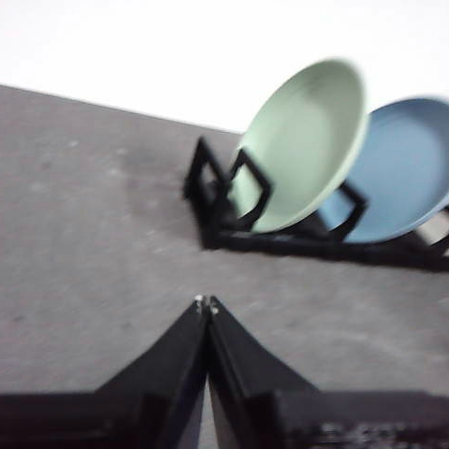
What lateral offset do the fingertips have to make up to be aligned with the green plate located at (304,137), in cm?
11.1cm to the right
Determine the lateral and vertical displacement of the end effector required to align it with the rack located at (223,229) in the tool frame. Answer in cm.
1.7cm to the right, 8.5cm down
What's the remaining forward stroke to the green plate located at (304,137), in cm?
around 37.0cm
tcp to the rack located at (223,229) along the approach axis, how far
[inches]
around 11.5in
